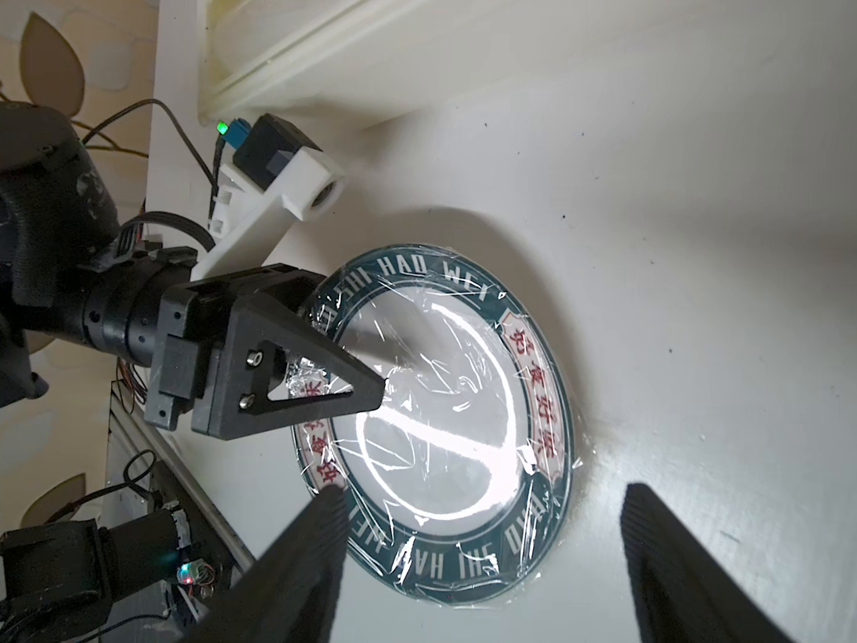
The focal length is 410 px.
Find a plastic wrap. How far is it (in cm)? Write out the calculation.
Position in the image: (452, 466)
Edge pixels: (420, 598), (449, 251)
Size in pixels = √((449 − 420)² + (598 − 251)²) = 348 px
Real size ≈ 18.5 cm
Depth = focal length × real size ÷ size in pixels = 410 × 18.5 ÷ 348 = 21.8 cm
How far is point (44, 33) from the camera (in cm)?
50.8
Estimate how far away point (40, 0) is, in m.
0.500
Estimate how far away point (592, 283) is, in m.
0.183
